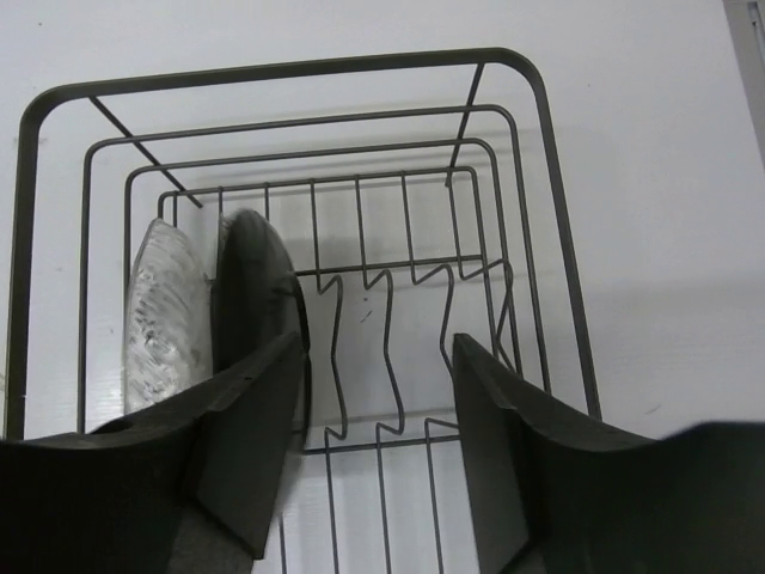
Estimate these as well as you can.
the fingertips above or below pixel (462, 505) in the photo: above
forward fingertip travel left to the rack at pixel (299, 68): 14 centimeters
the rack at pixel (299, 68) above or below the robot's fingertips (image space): above
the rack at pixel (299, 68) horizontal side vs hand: left
